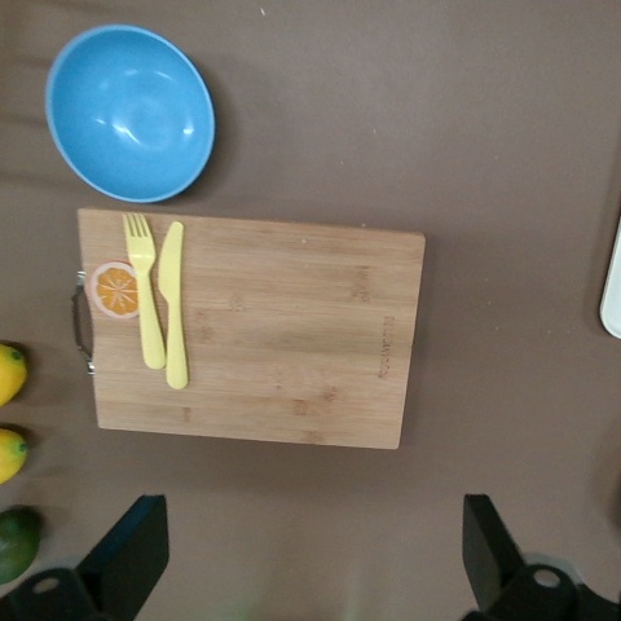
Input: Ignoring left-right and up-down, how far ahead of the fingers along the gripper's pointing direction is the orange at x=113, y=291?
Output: Looks like 13.0 inches.
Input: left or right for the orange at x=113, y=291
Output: That's left.
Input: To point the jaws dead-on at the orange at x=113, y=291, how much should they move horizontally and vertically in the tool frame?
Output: Move the gripper 8.7 inches left and 2.3 inches up.
